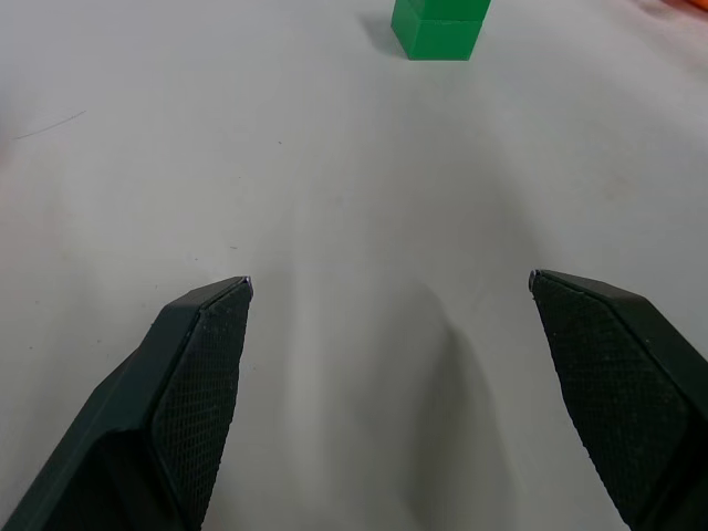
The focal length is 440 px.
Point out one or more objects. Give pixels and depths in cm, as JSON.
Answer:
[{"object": "green cube", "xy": [440, 25], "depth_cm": 19.6}]

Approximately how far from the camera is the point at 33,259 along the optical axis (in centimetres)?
11.9

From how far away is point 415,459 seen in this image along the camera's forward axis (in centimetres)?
10.2

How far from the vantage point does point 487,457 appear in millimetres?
104

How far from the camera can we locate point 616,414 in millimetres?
70

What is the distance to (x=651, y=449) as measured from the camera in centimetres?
6.3

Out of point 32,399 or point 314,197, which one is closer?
point 32,399

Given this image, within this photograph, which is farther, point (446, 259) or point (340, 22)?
point (340, 22)

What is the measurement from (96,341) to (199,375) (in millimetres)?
54

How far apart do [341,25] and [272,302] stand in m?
0.17

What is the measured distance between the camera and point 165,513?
0.06 meters

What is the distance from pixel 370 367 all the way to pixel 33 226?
0.344 feet

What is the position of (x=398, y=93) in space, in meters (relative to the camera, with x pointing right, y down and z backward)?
(0.020, -0.077, -0.194)

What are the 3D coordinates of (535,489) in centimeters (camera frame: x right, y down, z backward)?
(4.2, 5.2, -10.0)

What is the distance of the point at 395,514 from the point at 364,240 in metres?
0.08

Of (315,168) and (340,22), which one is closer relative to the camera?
(315,168)

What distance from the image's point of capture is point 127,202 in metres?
0.14

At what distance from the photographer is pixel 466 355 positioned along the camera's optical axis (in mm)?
119
